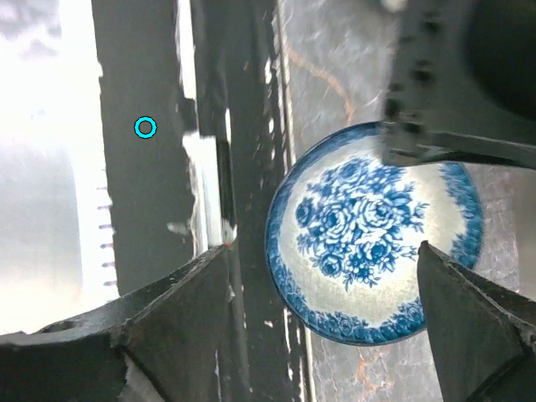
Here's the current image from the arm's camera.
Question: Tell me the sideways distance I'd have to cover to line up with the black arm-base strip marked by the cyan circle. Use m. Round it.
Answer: 0.11 meters left.

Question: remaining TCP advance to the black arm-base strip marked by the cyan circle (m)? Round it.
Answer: 0.10 meters.

